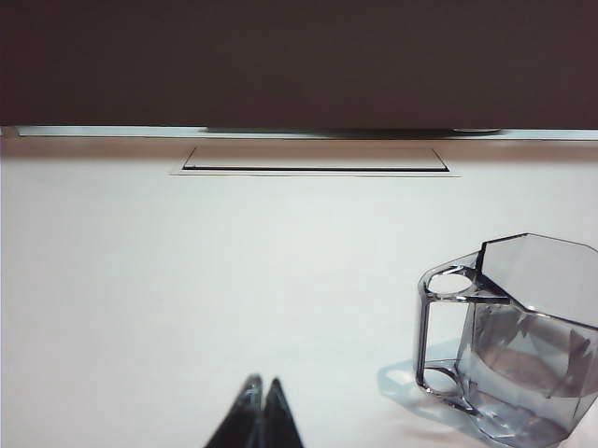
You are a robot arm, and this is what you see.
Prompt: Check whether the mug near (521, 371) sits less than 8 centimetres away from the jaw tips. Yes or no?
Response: no

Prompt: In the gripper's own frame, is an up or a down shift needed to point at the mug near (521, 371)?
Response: down

